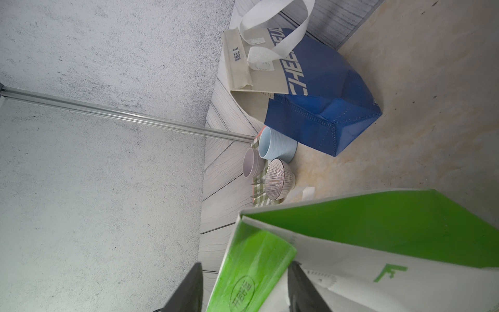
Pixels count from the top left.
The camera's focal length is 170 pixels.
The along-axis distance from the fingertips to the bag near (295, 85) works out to 21.2 centimetres.
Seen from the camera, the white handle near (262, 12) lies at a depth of 26.1 centimetres.
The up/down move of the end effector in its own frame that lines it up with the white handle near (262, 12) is 16.3 centimetres up.
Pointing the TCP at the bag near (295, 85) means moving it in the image up.
